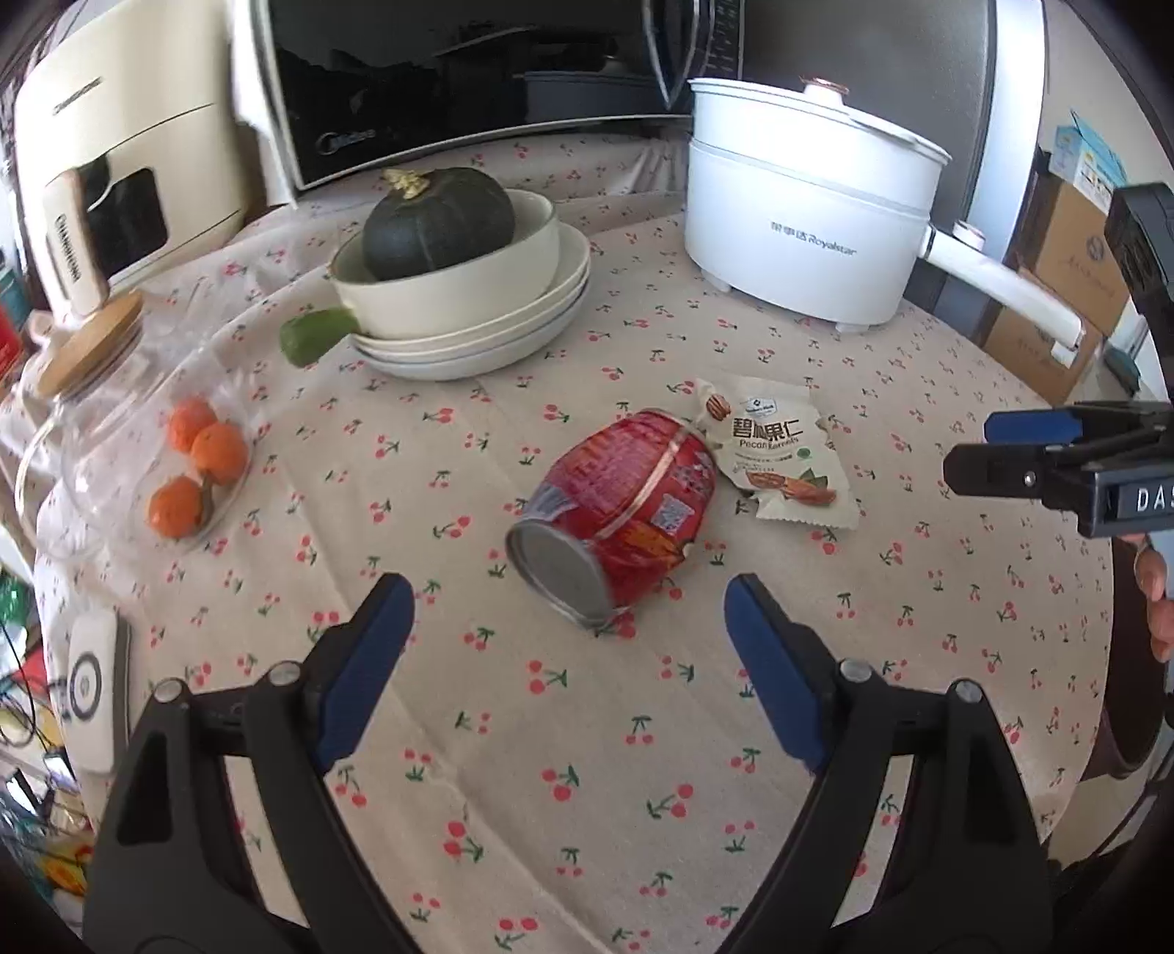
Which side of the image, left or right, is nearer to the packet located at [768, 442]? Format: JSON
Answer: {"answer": "right"}
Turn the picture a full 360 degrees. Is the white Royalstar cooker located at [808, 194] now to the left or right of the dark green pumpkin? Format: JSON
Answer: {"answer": "right"}
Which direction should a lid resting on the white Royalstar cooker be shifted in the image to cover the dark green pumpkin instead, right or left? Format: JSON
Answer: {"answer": "left"}
